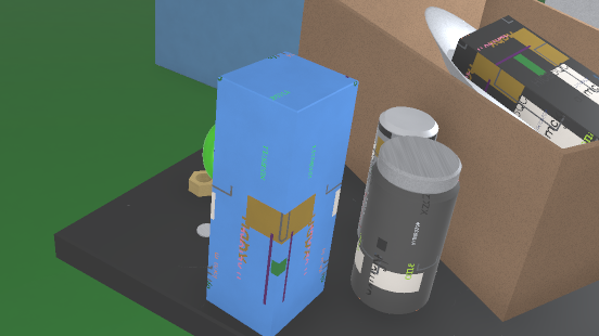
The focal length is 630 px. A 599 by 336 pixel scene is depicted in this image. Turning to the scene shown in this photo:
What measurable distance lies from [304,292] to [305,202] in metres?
0.099

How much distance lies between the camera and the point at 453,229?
22.47 inches

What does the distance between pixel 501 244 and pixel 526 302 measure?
64mm

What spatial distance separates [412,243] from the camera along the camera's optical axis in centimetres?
48.2

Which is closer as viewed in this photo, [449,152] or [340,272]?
[449,152]

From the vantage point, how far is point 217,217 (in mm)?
477

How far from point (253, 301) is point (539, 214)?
9.04 inches

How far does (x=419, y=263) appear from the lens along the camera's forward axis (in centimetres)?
49.5

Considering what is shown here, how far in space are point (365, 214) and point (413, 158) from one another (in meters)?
0.064

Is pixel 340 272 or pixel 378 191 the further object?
pixel 340 272

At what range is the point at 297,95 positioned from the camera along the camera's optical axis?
1.337ft

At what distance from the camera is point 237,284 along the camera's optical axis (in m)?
0.494

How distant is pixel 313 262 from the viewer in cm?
50.4

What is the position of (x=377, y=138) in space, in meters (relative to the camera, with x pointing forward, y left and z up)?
(0.549, -0.068, 0.026)

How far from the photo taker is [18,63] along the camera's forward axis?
2.450 m

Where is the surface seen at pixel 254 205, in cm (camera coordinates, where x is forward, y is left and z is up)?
(44.7, 3.1, -2.6)
